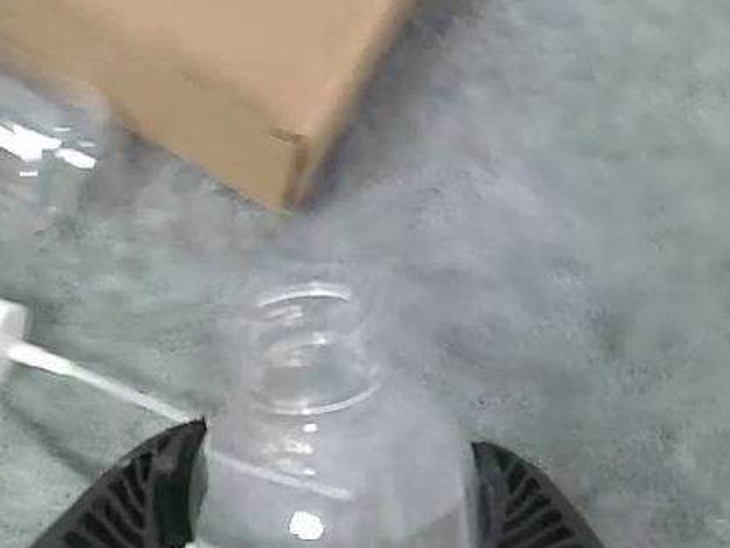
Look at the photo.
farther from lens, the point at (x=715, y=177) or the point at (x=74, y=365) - The point at (x=715, y=177).
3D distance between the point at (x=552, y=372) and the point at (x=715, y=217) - 7.8 cm.
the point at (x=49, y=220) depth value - 22.9 cm.
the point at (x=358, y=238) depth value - 24.4 cm.
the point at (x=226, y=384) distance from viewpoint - 22.6 cm.
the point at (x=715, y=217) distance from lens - 26.5 cm.
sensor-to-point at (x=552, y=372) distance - 24.4 cm.
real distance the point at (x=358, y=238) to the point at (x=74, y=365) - 9.2 cm.
